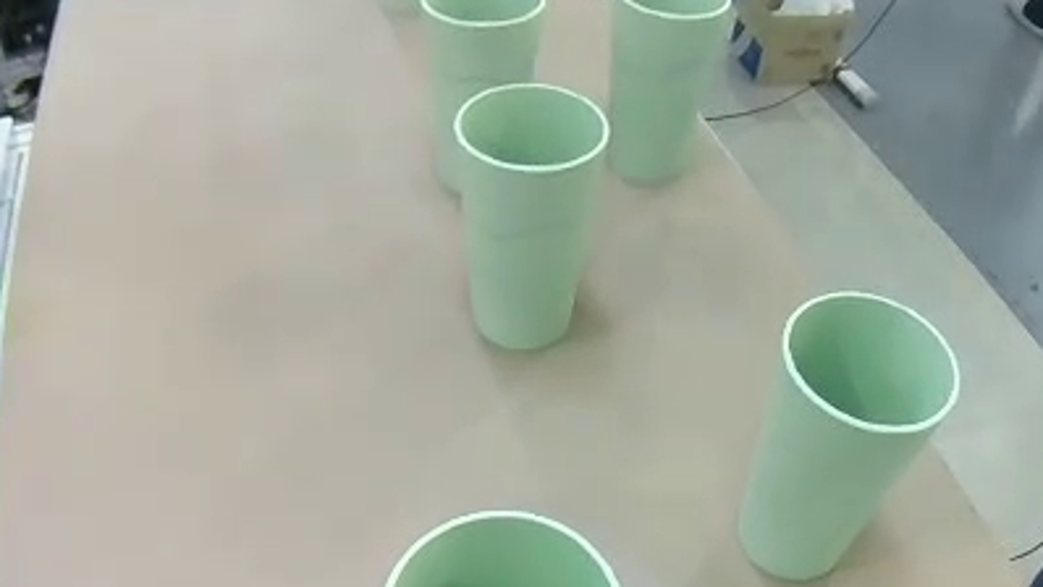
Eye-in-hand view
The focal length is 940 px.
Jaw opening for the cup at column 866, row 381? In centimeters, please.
It's about 7.3 centimeters across.
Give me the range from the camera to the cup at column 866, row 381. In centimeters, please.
It's about 48.3 centimeters away.
